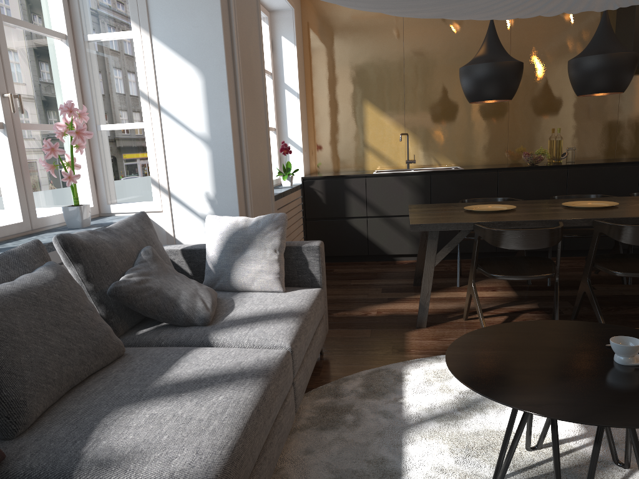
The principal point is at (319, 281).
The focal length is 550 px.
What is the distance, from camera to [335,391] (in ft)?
8.88

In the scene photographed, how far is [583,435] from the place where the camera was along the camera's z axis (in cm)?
219

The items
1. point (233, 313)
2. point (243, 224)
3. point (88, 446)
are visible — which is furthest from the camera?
point (243, 224)

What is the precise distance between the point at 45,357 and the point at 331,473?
1060 millimetres

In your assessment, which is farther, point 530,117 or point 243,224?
point 530,117

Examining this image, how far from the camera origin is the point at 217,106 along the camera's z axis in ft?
11.0

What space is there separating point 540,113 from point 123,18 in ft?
175

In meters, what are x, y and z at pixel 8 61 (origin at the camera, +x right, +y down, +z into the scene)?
(-1.58, -1.12, 2.81)

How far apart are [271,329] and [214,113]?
5.35 ft

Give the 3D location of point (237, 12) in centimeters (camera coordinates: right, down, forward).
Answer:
(-51, -166, 341)

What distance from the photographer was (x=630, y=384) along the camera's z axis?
1.58 meters

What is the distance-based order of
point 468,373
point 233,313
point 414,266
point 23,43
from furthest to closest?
point 23,43 → point 414,266 → point 233,313 → point 468,373

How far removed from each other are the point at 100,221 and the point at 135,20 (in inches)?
48.0

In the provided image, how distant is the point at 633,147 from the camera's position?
5670mm

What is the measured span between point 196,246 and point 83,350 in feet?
4.62

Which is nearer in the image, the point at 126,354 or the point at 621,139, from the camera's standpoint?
the point at 126,354

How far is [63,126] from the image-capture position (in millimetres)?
3040

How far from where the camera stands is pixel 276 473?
2.05 m

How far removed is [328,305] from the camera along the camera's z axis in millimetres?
4206

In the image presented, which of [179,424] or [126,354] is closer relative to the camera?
[179,424]

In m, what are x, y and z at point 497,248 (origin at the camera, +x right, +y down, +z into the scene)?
(1.75, -0.32, 5.43)

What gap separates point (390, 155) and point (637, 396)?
4831 mm

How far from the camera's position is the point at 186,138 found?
344cm
